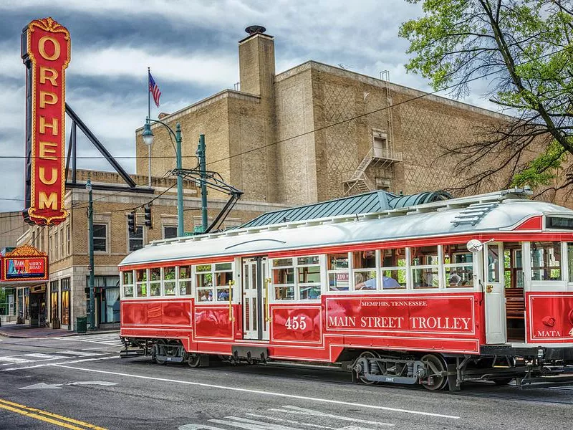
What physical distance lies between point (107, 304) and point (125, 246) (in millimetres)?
3630

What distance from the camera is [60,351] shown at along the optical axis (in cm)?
2639

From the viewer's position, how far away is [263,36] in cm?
5406

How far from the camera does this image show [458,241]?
12789mm

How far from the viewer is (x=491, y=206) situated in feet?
42.8

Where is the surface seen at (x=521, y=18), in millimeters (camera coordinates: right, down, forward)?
(6629, -5519, 20406)

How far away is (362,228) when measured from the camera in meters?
14.9

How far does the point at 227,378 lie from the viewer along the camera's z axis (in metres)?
15.9

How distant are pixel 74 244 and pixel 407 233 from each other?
3167 cm

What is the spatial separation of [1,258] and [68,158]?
7906 millimetres

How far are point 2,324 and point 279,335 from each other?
55.3 metres

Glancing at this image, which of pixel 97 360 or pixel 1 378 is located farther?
pixel 97 360

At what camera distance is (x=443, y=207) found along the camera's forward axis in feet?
46.1

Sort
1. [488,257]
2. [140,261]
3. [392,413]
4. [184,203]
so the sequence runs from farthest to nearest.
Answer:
[184,203] → [140,261] → [488,257] → [392,413]

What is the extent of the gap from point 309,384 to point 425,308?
2.91m

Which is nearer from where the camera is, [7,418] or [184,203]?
[7,418]

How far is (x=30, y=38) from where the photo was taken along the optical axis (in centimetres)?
4059

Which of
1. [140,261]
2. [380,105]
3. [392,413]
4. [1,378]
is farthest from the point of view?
[380,105]

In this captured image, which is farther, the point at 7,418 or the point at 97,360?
the point at 97,360

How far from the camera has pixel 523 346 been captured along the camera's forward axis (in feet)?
39.7

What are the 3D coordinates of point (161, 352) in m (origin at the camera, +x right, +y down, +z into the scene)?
(-3.48, 3.81, 20.14)

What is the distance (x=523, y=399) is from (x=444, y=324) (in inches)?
71.8

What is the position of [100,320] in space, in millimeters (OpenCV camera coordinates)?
(-11042, 6277, 43031)
